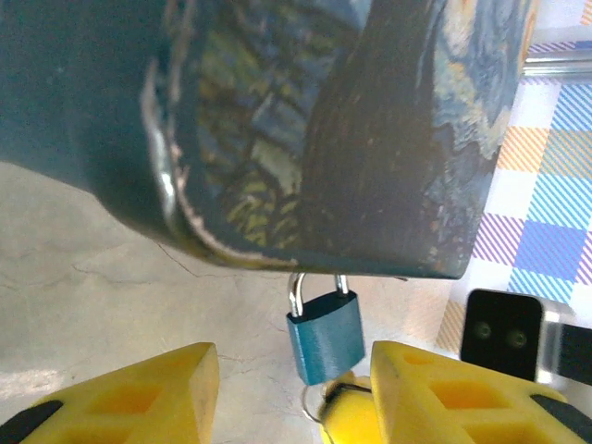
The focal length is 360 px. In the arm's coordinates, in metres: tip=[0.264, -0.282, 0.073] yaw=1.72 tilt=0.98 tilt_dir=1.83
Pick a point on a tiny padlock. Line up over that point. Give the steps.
Tiny padlock: pixel (326, 324)
Spot straight below the gripper: (152, 295)
Offset right in the picture ≈ 0.025 m
Offset up in the picture ≈ -0.007 m
Picture right, in the arm's axes = (cos(yaw), sin(yaw)) = (cos(1.72), sin(1.72)) = (-0.149, 0.989)
Picture up, in the arm's axes = (-sin(yaw), cos(yaw)) = (-0.989, -0.149)
Move = offset right × picture right + offset up × picture up = 0.025 × (-0.149, 0.989) + (-0.007) × (-0.989, -0.149) = (0.003, 0.026) m
Target = tip + move = (0.264, -0.282) + (0.003, 0.026) = (0.267, -0.256) m
Distance to move = √(0.003² + 0.026²) = 0.026 m
Lined up before moving (within 0.02 m)? 0.026 ≥ 0.02, so no
